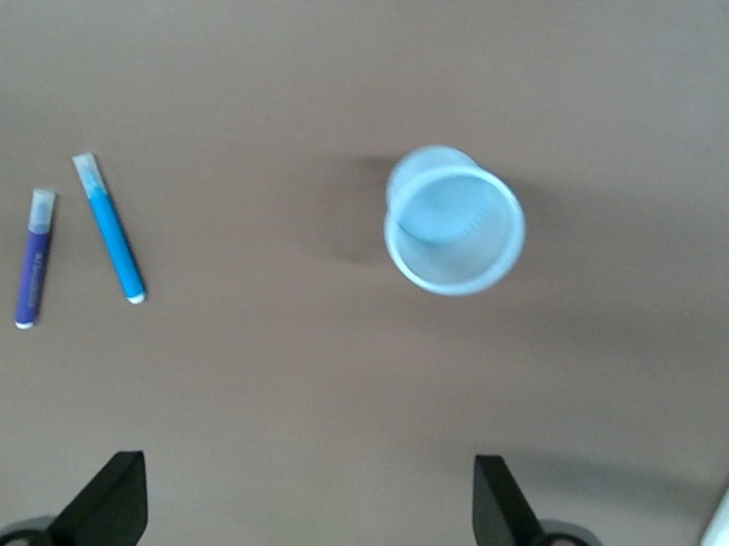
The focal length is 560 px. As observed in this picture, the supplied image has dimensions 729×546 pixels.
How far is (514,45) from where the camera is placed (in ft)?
1.389

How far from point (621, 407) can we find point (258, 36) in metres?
0.471

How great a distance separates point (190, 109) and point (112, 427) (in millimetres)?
324

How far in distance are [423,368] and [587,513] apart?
0.833ft

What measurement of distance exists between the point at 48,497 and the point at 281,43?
0.520 m

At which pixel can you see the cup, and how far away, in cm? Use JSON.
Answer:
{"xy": [455, 220], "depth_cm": 46.8}

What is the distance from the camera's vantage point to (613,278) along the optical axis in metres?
0.494

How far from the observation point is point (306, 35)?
41.9cm

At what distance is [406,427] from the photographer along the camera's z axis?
0.550 meters

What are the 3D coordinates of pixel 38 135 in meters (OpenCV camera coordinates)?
(-0.266, -0.112, 0.443)

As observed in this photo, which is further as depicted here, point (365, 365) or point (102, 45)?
point (365, 365)

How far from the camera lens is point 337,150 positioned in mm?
451

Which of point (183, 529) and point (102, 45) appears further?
point (183, 529)

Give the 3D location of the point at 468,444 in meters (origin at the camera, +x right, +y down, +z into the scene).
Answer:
(0.103, 0.171, 0.558)

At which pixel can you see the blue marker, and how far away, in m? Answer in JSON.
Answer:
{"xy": [108, 227], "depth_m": 0.463}

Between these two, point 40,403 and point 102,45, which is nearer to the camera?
point 102,45

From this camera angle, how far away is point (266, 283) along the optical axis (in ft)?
1.618

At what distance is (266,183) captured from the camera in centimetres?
46.0

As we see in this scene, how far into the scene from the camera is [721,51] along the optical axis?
0.426 metres
